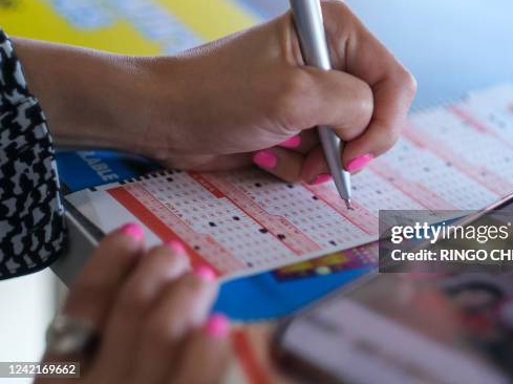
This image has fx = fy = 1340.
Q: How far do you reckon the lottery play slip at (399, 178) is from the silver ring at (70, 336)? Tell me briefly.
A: I get 153 millimeters.
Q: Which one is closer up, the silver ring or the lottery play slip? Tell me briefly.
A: The silver ring is nearer.
